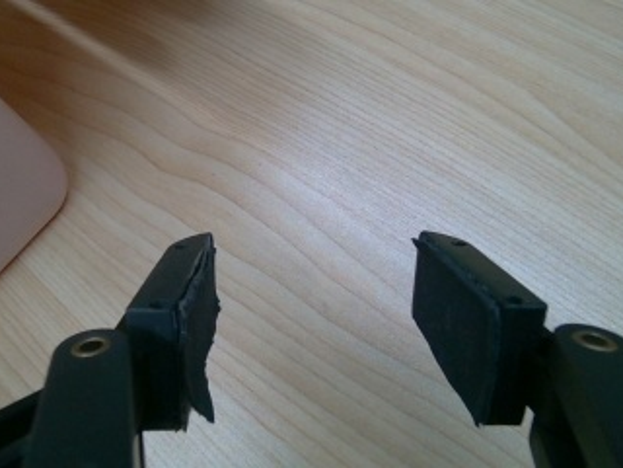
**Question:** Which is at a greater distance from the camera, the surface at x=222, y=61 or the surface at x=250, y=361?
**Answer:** the surface at x=222, y=61

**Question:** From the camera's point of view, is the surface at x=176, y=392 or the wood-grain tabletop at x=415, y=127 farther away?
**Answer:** the wood-grain tabletop at x=415, y=127

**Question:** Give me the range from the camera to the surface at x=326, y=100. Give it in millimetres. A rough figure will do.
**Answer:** 196 mm

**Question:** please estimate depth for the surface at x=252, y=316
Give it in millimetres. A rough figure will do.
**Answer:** 162 mm

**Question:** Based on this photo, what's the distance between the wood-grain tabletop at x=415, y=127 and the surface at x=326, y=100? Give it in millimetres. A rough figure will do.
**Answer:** 42 mm

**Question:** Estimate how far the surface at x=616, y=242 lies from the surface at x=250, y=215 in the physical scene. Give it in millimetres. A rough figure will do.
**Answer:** 142 mm

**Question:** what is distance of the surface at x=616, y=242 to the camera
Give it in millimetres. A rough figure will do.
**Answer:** 169 mm

